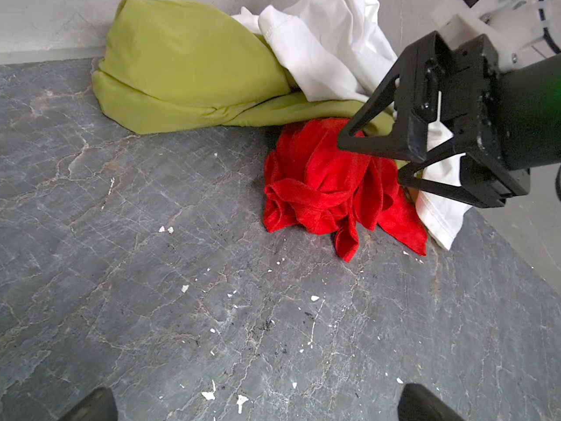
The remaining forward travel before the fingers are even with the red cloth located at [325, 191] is 21.0cm.
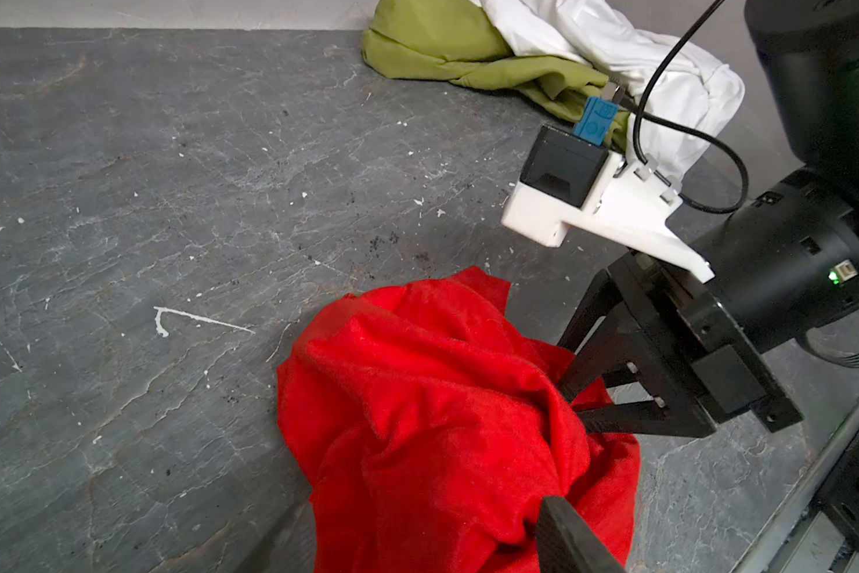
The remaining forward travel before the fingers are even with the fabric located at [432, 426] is 7.4cm.
